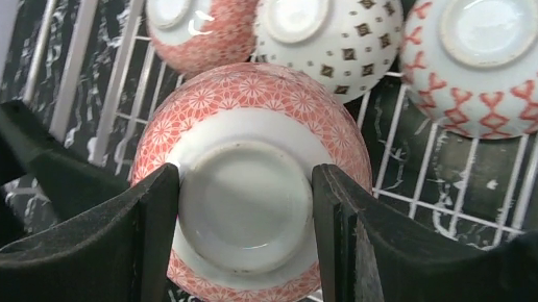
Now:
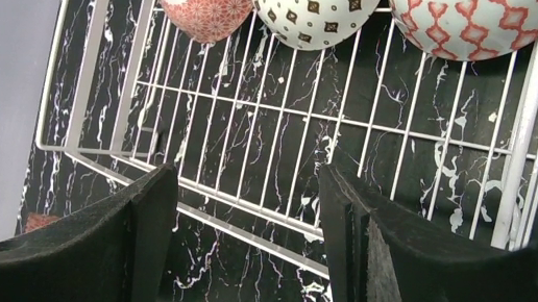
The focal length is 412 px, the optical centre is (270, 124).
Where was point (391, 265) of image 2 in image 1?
on the gripper
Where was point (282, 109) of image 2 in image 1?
hidden
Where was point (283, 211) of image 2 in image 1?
hidden
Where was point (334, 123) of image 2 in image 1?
hidden
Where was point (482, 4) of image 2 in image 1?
[506, 97]
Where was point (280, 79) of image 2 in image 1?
hidden
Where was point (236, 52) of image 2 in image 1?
hidden
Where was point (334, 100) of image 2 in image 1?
hidden
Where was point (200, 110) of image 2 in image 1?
hidden
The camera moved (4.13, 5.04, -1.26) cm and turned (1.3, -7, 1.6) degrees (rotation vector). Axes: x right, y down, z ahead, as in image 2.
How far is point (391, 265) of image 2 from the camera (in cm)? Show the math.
Same point in image 1: it moves with the camera, so can't triangulate
Estimated depth ≈ 7.1 cm
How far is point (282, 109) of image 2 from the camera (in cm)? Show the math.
Same point in image 1: hidden, so can't triangulate
Estimated depth ≈ 38.9 cm
